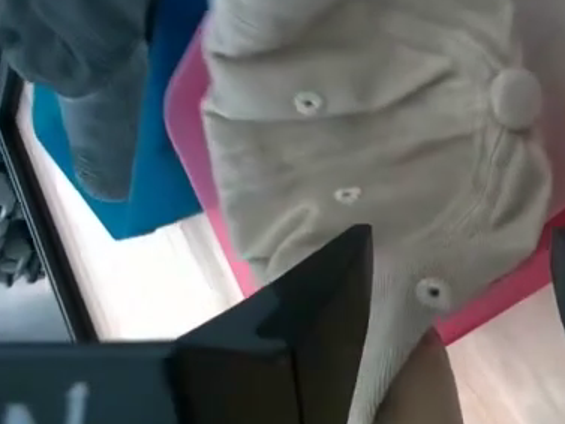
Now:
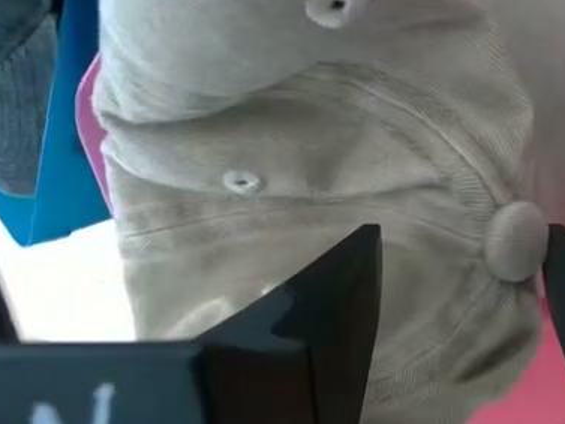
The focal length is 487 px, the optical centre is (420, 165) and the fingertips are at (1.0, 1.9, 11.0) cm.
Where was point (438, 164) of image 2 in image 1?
[448, 53]
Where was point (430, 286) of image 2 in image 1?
[462, 164]
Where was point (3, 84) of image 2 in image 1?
[106, 102]
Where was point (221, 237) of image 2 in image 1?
[293, 167]
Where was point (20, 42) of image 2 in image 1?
[120, 65]
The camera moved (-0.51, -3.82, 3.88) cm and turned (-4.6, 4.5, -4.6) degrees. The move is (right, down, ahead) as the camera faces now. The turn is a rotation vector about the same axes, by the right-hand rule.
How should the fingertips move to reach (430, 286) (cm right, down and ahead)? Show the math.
In image 1: (462, 164)
Lens distortion: small
Corrected for the turn = (462, 164) rotated by (4.6, -4.5, 4.6) degrees = (425, 127)
Shift in y = 127 - 286 = -159 px
Pixels from centre = 127 - 165 = -38 px
Depth = (focal length * move down - pixels from centre * move ahead) / shift = (487 * (-3.82) - (-38) * 3.88) / (-159) = (-1860.34 - (-147.44)) / (-159) = -1712.9 / (-159) = 10.8 cm
Right of the camera = (x - centre x) * depth / focal length = (430 - 420) * 10.8 / 487 = 0.2 cm
Down from the camera = (y - centre y) * depth / focal length = (286 - 165) * 10.8 / 487 = 2.7 cm
From the fingertips = (right, down, depth) - fingertips = (0.2, 2.7, 10.8) - (1.0, 1.9, 11.0) = (-0.8, 0.8, -0.2) cm
Between the fingers? yes
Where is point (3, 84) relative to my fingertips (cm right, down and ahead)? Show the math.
In image 1: (106, 102)
Lens distortion: small
Corrected for the turn = (106, 102) rotated by (4.6, -4.5, 4.6) degrees = (51, 28)
Shift in y = 28 - 84 = -56 px
Pixels from centre = 28 - 165 = -137 px
Depth = (focal length * move down - pixels from centre * move ahead) / shift = (487 * (-3.82) - (-137) * 3.88) / (-56) = (-1860.34 - (-531.56)) / (-56) = -1328.78 / (-56) = 23.7 cm
Right of the camera ≈ -20.6 cm
Down from the camera ≈ -4.0 cm
From the fingertips = (right, down, depth) - fingertips = (-20.6, -4.0, 23.7) - (1.0, 1.9, 11.0) = (-21.6, -5.9, 12.7) cm
Between the fingers? no
